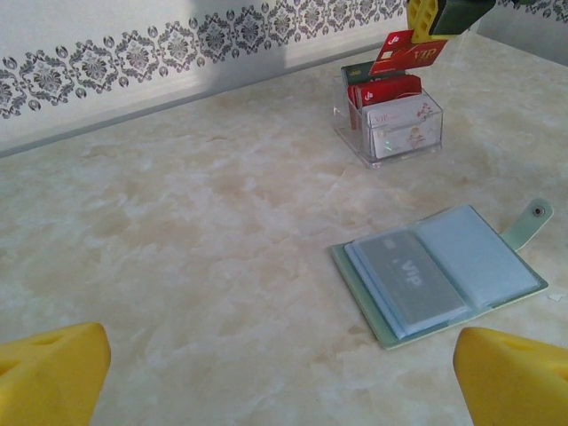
Would you say the grey VIP card located at (413, 280) is left or right of the gripper?
a: right
b: left
a
Would you say the red card located at (408, 55) is left or right of the gripper?
a: right
b: left
a
remaining gripper advance to the grey VIP card located at (413, 280)?
a: 428 millimeters
b: 110 millimeters
c: 272 millimeters
d: 173 millimeters
d
In the gripper's own coordinates, how far up or down is the red card located at (408, 55) from its approach axis?
a: down: 64 millimeters
b: up: 64 millimeters
b
How far in front of the end effector tip, along its axis, is the red card located at (408, 55)?
a: 198 millimeters
b: 122 millimeters
c: 75 millimeters
d: 321 millimeters
d
